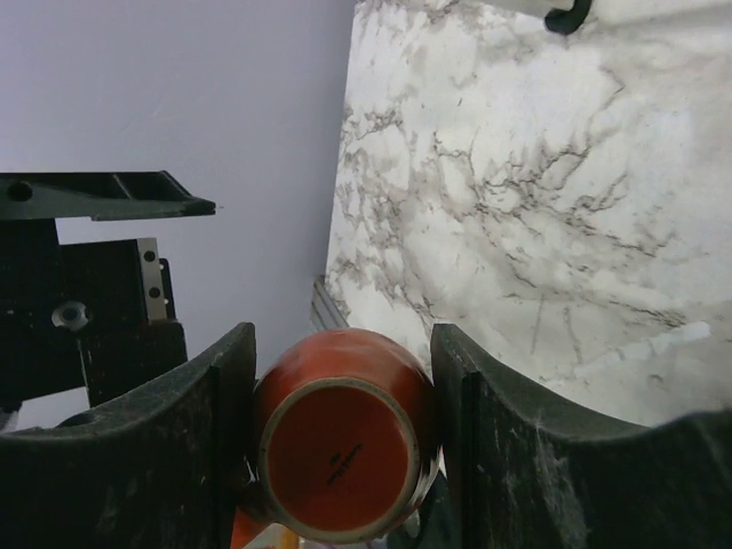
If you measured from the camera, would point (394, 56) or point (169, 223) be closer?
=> point (394, 56)
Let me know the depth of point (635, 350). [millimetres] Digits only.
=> 173
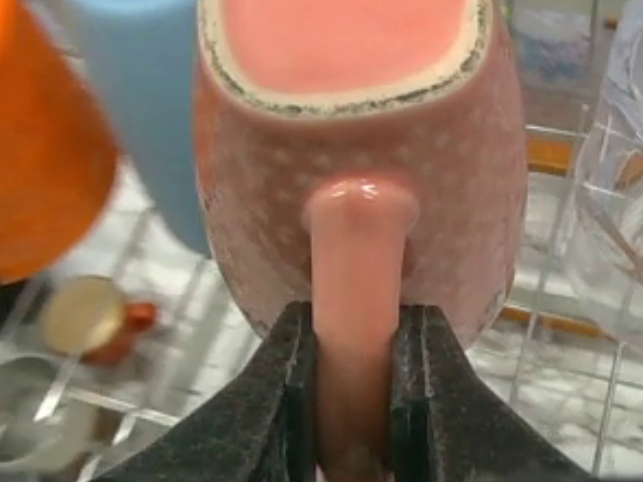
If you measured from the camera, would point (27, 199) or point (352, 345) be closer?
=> point (352, 345)
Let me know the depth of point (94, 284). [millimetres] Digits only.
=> 655
